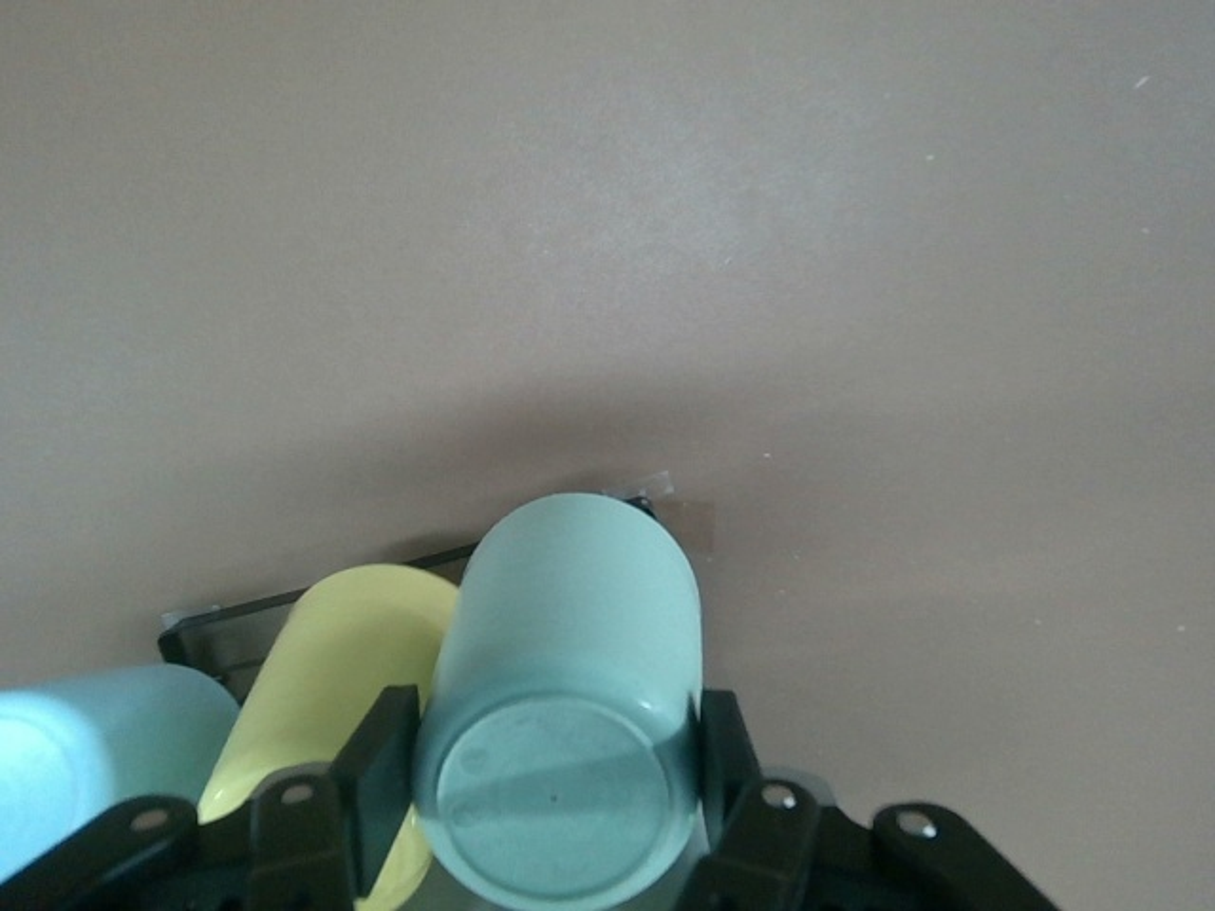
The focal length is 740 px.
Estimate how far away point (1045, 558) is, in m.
0.329
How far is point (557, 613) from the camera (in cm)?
15.1
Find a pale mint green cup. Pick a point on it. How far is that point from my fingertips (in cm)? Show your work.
Where the fingertips would meet: pixel (563, 725), depth ~ 16.4 cm
Pale mint green cup: pixel (570, 712), depth ~ 13.4 cm
Ahead = object depth - fingertip depth = 13.4 - 16.4 = -3.0 cm
Right of the fingertips ~ 0.3 cm
Down from the fingertips ~ -1.3 cm
Total distance = sqrt(ahead**2 + right**2 + down**2) = sqrt((-3.0)**2 + 0.3**2 + (-1.3)**2) = 3.3 cm
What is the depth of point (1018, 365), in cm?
31.2
